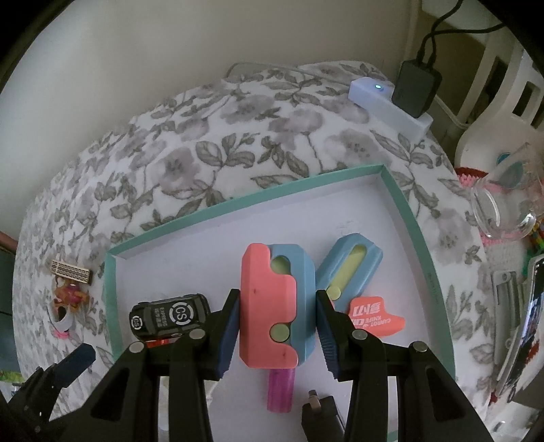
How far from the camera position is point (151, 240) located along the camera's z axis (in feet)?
0.583

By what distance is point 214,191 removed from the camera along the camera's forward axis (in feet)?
0.677

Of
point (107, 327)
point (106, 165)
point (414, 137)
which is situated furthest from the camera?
point (106, 165)

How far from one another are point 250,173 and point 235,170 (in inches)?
0.68

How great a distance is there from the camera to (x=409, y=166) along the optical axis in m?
0.188

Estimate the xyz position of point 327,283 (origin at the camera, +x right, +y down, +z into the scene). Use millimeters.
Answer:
(37, 31, 144)

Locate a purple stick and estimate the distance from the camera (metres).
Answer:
[281, 391], 0.129 metres

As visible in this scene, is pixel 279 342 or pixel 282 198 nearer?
pixel 279 342

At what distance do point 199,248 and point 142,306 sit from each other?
0.246 feet

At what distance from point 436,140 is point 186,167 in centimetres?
32.7

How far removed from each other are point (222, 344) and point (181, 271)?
12.6 cm

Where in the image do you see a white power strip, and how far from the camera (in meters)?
(388, 105), 0.188 meters

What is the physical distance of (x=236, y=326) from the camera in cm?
9.7

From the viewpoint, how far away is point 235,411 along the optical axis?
5.28 inches

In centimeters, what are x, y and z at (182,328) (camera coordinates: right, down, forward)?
(-6.9, 6.6, 13.4)

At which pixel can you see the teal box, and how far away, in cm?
(218,209), 16.8 cm

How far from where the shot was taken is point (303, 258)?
113mm

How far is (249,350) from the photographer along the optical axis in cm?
9.5

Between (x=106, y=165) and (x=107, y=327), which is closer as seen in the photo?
(x=107, y=327)

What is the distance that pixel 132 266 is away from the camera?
0.190 meters
